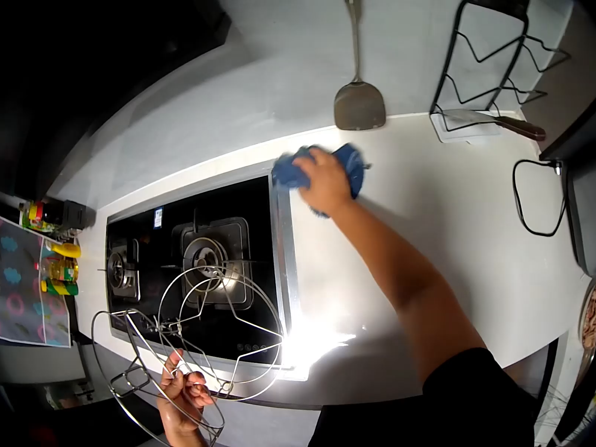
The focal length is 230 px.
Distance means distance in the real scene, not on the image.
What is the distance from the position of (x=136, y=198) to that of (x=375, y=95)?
0.746 m

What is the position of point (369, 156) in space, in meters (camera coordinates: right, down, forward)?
(0.150, -0.141, 0.454)

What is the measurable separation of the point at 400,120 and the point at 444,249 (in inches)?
11.56

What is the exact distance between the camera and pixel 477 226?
35.4cm

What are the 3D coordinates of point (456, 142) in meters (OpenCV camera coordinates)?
(0.343, -0.177, 0.389)

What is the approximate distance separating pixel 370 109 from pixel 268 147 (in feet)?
0.826

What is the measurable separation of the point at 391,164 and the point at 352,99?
0.161 meters

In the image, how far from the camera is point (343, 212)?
37.6 cm

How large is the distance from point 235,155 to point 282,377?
53.2 centimetres

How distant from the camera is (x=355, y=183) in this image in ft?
1.434

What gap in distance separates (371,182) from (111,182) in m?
0.947

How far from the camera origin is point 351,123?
1.259 feet

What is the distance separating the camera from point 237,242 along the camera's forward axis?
18.97 inches

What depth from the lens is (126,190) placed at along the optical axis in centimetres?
67.7

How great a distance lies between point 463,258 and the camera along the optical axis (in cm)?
34.3

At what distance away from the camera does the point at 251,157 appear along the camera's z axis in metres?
0.523

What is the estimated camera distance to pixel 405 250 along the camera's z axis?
11.50 inches

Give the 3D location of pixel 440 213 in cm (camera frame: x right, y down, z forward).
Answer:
(27.6, -1.8, 38.5)
